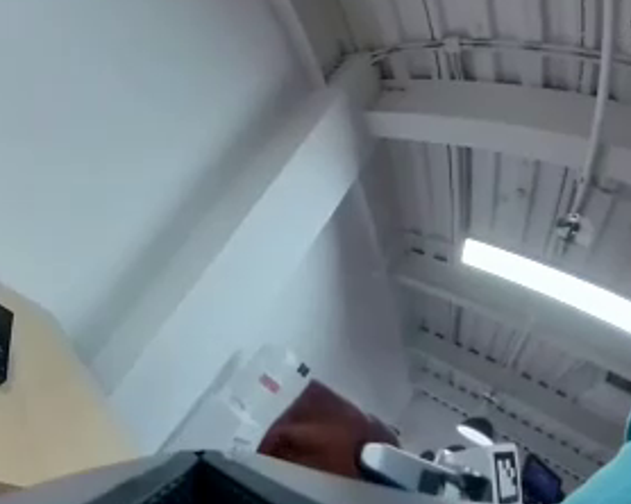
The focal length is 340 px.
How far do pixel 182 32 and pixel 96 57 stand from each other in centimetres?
40.5

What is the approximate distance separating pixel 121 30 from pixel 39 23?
1.013ft

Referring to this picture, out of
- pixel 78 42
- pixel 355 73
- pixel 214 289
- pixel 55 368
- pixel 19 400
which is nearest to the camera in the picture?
pixel 19 400

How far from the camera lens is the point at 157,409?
137.7cm

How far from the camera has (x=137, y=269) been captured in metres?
1.37

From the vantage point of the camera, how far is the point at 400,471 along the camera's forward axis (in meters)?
0.25

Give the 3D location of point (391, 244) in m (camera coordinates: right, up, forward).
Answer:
(0.710, 0.077, 3.386)

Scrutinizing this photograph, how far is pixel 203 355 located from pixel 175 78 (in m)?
1.26

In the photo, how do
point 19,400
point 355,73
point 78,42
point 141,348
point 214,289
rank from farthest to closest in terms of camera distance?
point 355,73 → point 214,289 → point 141,348 → point 78,42 → point 19,400

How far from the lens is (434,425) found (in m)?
5.31

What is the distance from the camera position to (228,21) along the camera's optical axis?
141.8cm

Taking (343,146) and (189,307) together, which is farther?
(343,146)

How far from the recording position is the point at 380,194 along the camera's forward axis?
2884mm

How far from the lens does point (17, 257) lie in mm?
914

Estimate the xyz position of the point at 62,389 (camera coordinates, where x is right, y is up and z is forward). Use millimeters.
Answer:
(-554, -316, 590)

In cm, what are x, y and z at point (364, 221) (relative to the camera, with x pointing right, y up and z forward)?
(38.9, 24.3, 287.3)

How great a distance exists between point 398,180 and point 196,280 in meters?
2.05

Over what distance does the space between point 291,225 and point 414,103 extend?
3.268 ft

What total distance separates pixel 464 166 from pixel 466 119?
737mm

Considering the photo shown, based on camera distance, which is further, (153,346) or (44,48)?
(153,346)

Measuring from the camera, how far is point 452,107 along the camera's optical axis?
1.85 metres

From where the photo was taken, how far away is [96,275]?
1208mm

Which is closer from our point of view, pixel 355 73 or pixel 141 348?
pixel 141 348
